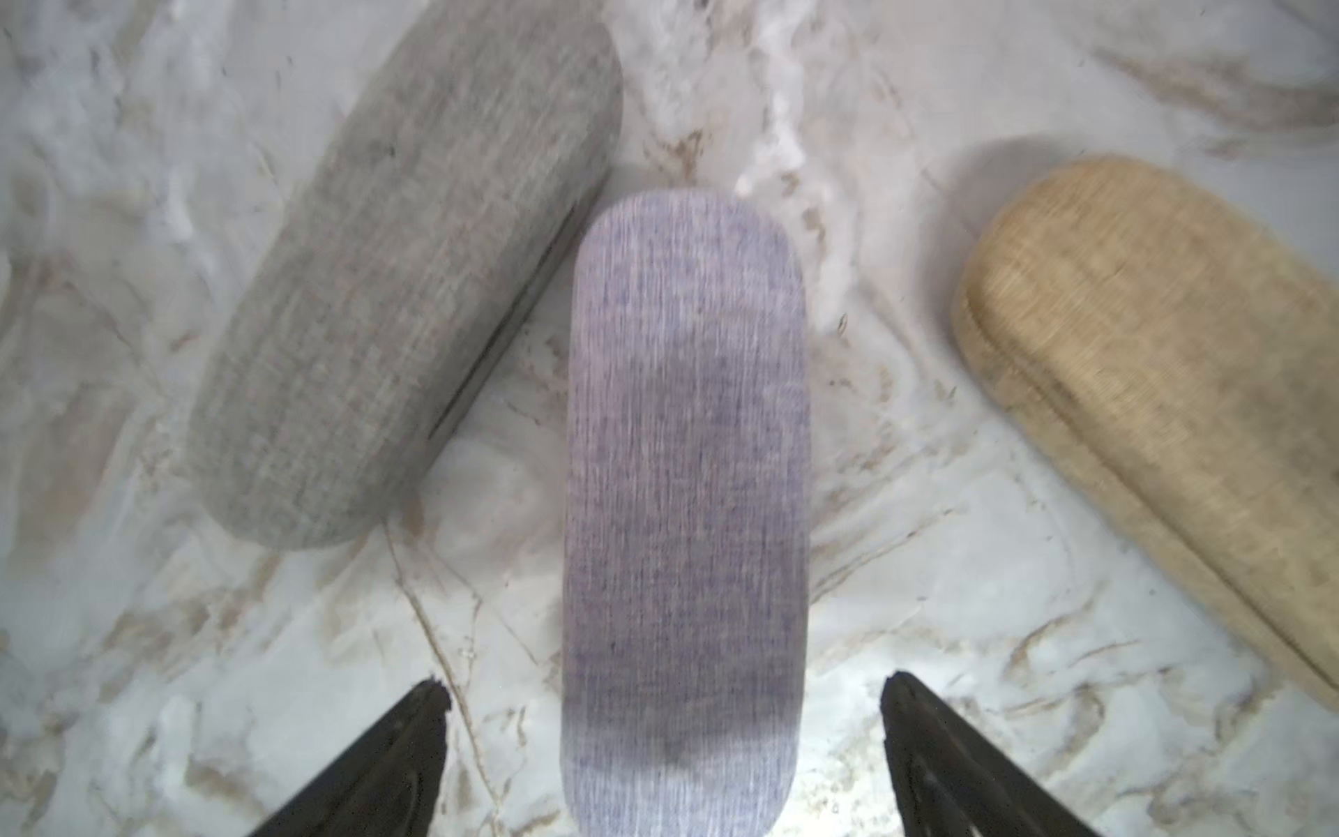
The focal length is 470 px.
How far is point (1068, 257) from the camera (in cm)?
11.1
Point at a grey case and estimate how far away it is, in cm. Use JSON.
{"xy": [406, 291], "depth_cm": 11.4}
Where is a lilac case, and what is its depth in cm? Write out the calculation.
Position in the image: (685, 472)
Edges: (568, 512), (806, 515)
Size in the image = √((806 − 568)² + (515 − 512)²) = 238 px
Real size ≈ 5.6 cm
Distance = focal length × real size / size in the image = 470 × 5.6 / 238 = 11.1 cm
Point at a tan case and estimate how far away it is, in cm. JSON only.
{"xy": [1145, 378], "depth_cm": 10.6}
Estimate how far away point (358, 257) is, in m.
0.115
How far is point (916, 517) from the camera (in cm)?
13.9
